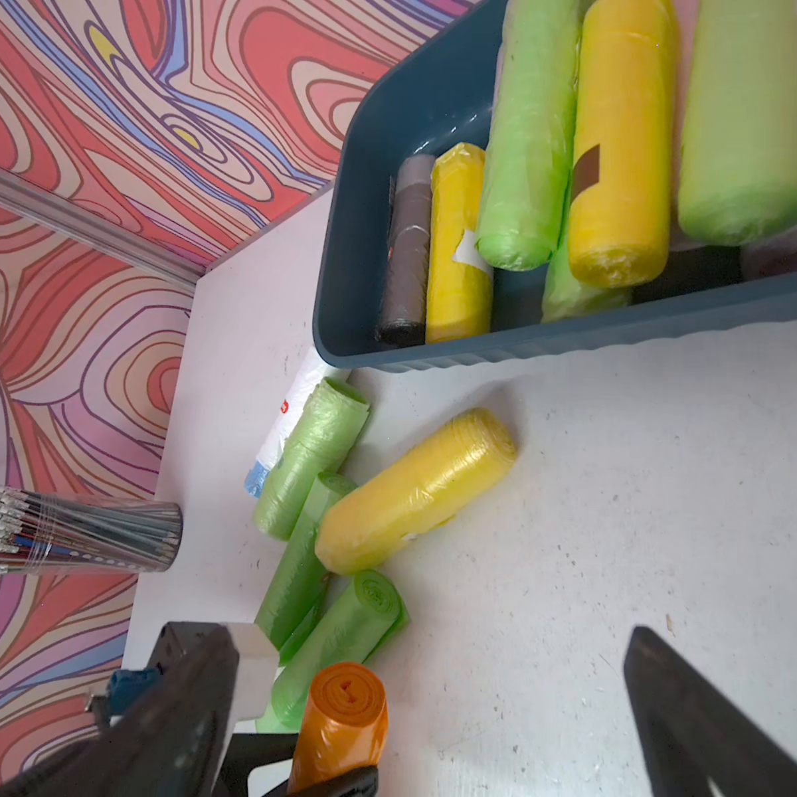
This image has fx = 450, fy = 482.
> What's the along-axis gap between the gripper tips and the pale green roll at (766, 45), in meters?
I'd say 0.153 m.
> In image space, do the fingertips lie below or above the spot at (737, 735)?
The fingertips appear above the spot at (737, 735) in the image.
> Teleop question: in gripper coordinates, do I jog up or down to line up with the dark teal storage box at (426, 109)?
The gripper should go up.
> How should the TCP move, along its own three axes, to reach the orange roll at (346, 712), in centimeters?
In the end effector's own frame, reaching the orange roll at (346, 712) takes a move of 4.6 cm to the left, 16.4 cm down and 8.4 cm forward.
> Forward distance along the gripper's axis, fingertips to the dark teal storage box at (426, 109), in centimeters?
40.1 cm from the fingertips.
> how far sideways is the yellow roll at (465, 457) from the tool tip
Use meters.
Maybe 0.021 m to the right.
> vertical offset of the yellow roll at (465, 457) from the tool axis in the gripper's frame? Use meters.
The up/down move of the end effector in its own frame that lines it up with the yellow roll at (465, 457) is 0.068 m down.
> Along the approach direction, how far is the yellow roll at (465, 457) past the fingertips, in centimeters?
It's 17.2 cm.
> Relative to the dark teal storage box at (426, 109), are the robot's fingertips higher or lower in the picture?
In the picture, the robot's fingertips appear lower than the dark teal storage box at (426, 109).
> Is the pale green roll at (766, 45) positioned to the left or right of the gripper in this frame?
I'm going with right.
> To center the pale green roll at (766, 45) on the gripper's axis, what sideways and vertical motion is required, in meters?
It's 0.131 m to the right and 0.125 m up.
